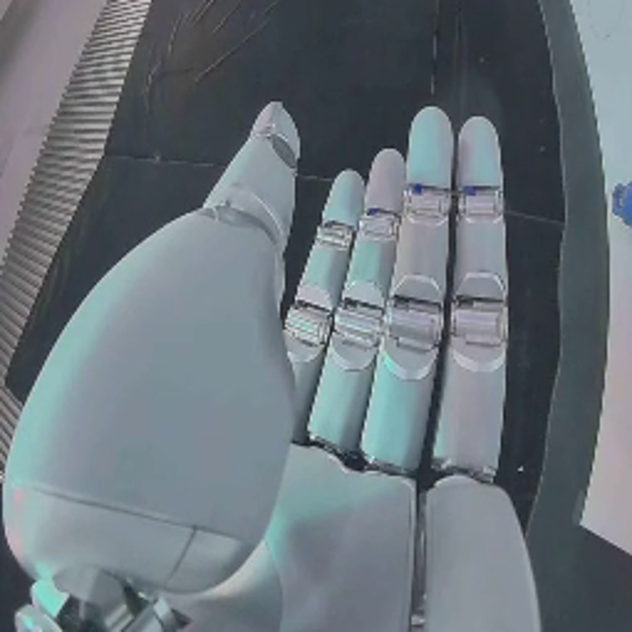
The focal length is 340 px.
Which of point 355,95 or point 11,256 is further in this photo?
point 11,256

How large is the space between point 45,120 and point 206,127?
93.5 cm

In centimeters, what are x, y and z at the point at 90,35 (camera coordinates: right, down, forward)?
(-98.6, -100.6, 104.7)

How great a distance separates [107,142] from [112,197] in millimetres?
196

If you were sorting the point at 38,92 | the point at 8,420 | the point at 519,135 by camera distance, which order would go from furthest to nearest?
1. the point at 38,92
2. the point at 8,420
3. the point at 519,135

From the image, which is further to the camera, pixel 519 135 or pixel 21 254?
pixel 21 254

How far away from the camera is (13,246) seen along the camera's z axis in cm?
96.3

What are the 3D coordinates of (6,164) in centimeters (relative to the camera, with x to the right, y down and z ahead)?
(-143.2, -52.9, 104.3)

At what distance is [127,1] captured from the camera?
101.6cm

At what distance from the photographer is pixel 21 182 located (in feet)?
3.307

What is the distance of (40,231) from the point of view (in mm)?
936

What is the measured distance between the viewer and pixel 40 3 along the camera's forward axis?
1.150 meters

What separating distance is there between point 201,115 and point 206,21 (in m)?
0.326

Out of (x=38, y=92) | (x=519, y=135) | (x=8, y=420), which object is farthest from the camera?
(x=38, y=92)

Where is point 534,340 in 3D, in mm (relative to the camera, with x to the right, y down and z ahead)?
(455, 55, 643)

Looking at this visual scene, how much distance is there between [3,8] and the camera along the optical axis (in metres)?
0.980

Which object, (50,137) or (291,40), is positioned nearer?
(291,40)

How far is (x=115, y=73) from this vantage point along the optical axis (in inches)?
37.67

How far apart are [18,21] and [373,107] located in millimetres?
2105

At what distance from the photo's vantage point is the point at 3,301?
93.4 centimetres

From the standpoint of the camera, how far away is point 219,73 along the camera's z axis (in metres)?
0.839

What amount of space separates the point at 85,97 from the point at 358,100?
1066 millimetres

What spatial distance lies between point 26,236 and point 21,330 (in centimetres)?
32.1
